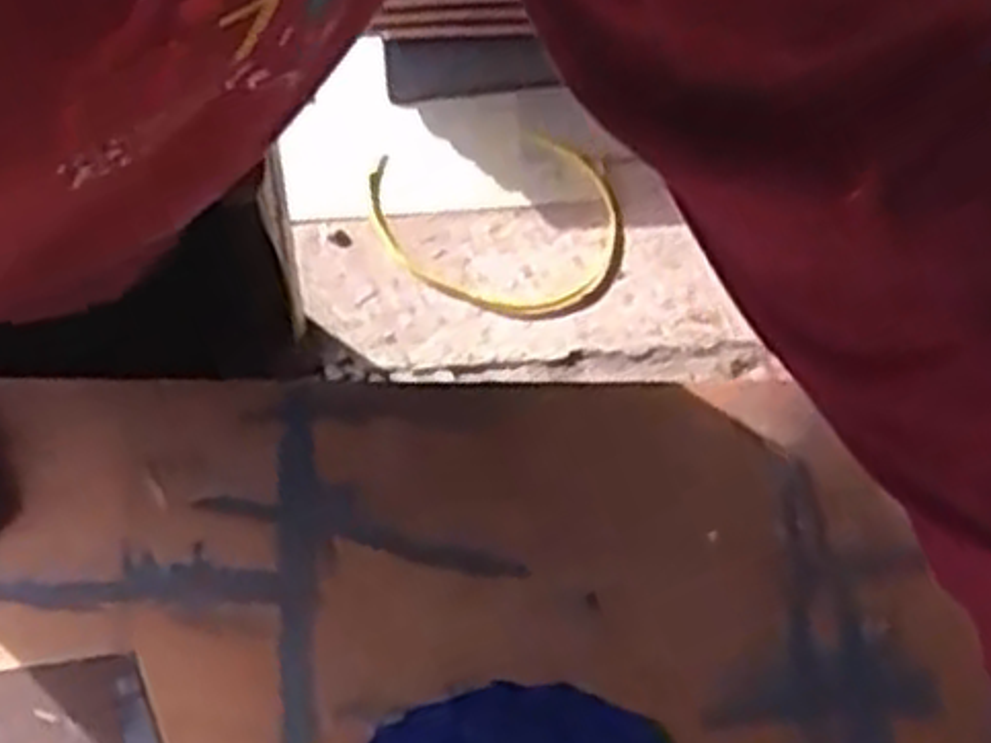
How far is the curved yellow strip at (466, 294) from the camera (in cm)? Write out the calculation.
Edge pixels: (369, 221), (624, 221)
Physical size ≈ 28.6 cm
Apparent size = 624 - 369 = 255 px
Focal length ≈ 1390 px
Depth = focal length * physical size / apparent size = 1390 * 28.6 / 255 = 155.9 cm
